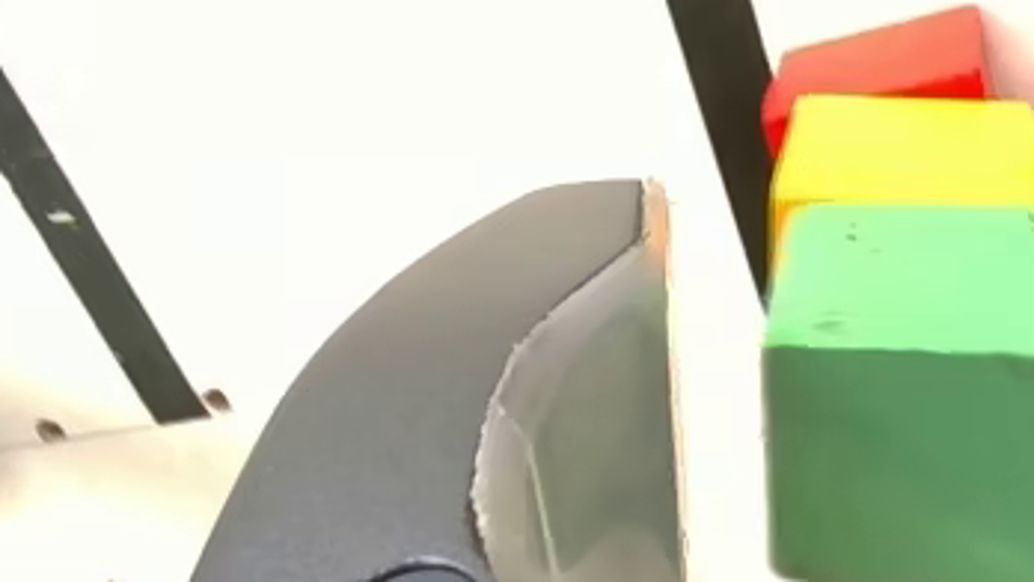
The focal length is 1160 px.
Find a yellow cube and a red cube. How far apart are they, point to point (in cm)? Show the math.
Yellow cube: pixel (854, 149), depth ≈ 19.1 cm
Red cube: pixel (925, 54), depth ≈ 22.2 cm
Offset across the image ≈ 2.9 cm
Depth offset = 22.2 - 19.1 = 3.1 cm
Total distance = √(offset across the image² + depth offset²) = √(2.9² + 3.1²) = 4.2 cm
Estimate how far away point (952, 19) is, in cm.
23.2
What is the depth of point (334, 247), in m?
0.30
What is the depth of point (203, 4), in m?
0.27
